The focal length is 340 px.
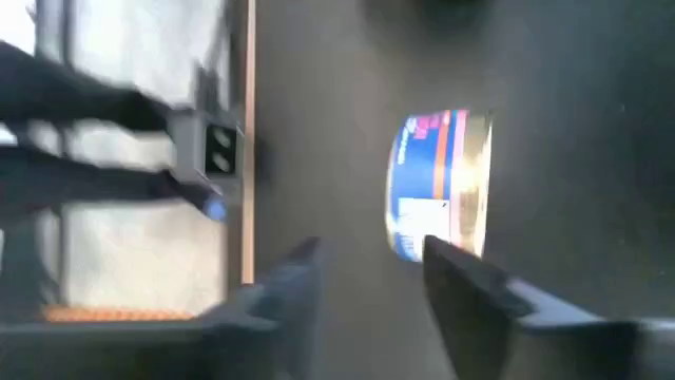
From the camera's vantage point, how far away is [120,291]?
1440 millimetres

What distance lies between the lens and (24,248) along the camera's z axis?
4.845 ft

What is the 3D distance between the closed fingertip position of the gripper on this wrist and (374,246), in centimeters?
14.2

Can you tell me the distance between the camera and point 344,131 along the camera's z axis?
25.9 cm

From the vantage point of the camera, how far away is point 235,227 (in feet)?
0.934

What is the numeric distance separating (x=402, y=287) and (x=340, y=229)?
2.41 inches

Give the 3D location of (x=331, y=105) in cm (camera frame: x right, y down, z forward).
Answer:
(-0.8, -6.6, 26.3)

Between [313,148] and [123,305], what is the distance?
1561 mm

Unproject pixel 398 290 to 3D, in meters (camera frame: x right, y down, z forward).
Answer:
(0.039, 0.071, 0.243)

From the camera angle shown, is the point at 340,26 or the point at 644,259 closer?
the point at 644,259

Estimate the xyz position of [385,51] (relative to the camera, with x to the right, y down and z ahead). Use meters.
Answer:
(0.031, -0.102, 0.251)

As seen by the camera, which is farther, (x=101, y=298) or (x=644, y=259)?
(x=101, y=298)

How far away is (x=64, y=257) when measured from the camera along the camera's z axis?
155.8 cm

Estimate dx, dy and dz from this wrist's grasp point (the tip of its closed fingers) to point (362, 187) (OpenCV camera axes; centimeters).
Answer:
(0.4, -2.1, 14.4)

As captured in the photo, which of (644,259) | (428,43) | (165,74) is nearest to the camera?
(644,259)

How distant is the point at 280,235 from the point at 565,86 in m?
0.224

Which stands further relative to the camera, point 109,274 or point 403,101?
point 109,274

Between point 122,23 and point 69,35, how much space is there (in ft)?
1.014

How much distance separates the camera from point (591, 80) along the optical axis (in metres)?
0.209

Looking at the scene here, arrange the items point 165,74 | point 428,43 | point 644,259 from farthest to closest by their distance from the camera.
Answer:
point 165,74, point 428,43, point 644,259

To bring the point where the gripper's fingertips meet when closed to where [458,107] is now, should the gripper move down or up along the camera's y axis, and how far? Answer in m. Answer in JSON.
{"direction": "up", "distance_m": 0.075}

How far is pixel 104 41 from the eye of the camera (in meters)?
1.409

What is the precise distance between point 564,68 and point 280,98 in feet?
0.661

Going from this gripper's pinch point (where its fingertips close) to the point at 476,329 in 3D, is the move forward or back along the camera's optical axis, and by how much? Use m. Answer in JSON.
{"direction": "back", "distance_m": 0.038}

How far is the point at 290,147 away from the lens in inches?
10.74

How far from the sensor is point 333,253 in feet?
0.849

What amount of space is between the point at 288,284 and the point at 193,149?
0.195 m
